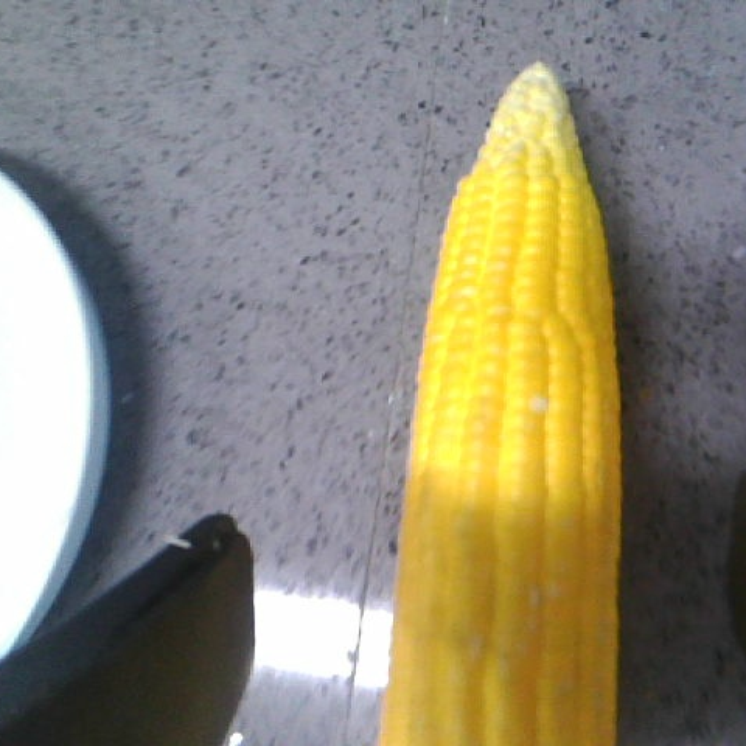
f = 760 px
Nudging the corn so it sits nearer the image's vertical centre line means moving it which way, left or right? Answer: Left
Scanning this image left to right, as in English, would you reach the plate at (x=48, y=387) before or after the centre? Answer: Before
